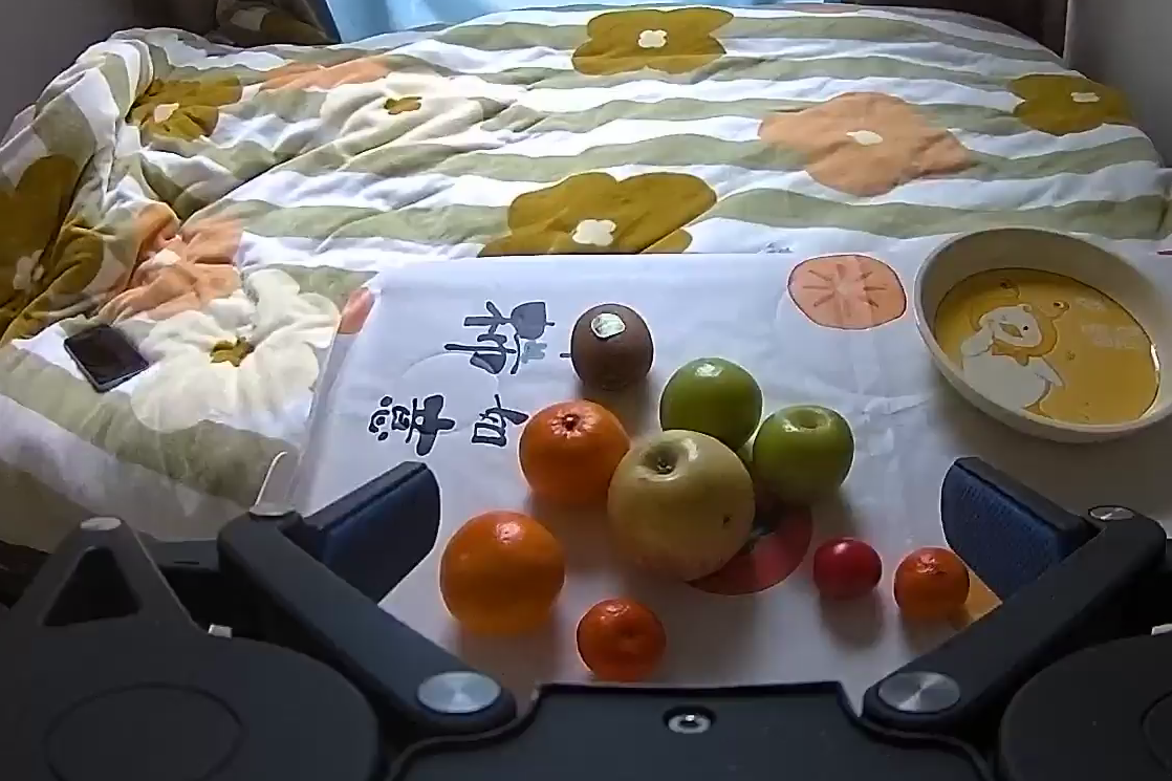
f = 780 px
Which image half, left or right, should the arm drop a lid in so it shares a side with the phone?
Left
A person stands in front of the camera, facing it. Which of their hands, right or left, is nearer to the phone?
Right
